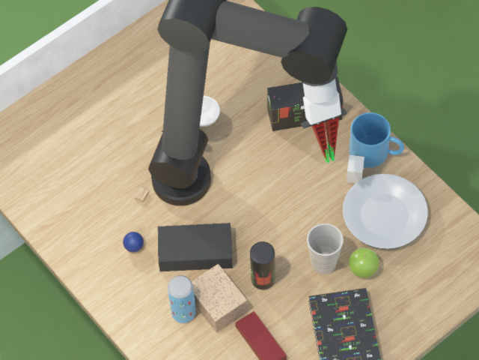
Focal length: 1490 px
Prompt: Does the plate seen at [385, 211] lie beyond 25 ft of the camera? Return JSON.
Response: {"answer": false}

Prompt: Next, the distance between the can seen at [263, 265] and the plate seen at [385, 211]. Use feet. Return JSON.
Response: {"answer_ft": 1.2}

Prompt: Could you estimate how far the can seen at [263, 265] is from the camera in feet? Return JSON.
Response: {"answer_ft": 10.3}

